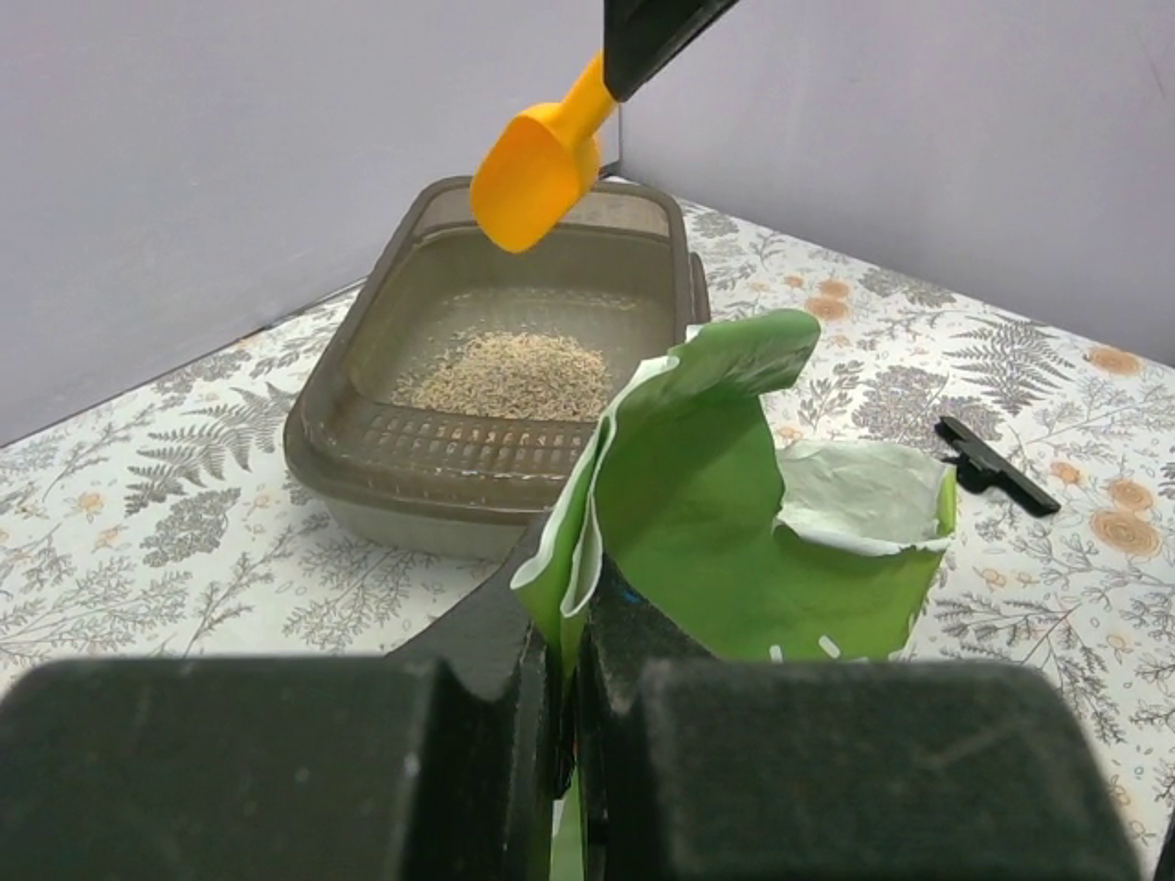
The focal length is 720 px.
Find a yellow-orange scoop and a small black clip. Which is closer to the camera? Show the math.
Yellow-orange scoop: at (540, 166), depth: about 41.1 cm
Small black clip: at (981, 467), depth: about 49.3 cm
Compare the depths: 41.1 < 49.3
Closer to the camera: yellow-orange scoop
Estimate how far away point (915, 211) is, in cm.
72.8
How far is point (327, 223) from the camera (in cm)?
69.5
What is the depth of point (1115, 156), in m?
0.59
